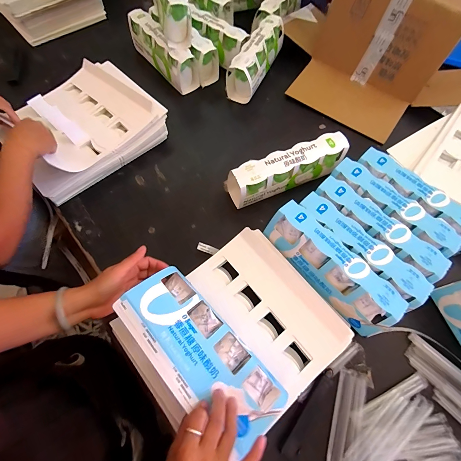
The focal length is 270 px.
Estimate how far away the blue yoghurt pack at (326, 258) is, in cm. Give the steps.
Edge pixels: (280, 208), (395, 323)
Actual size ≈ 31.0 cm
Size in pixels = √((395 − 280)² + (323 − 208)²) = 163 px
Distance = focal length × actual size / size in pixels = 270 × 31.0 / 163 = 51.3 cm
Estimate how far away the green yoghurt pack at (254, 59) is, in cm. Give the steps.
Edge pixels: (280, 16), (230, 100)
Actual size ≈ 27.9 cm
Size in pixels = √((280 − 230)² + (100 − 16)²) = 98 px
Distance = focal length × actual size / size in pixels = 270 × 27.9 / 98 = 76.9 cm
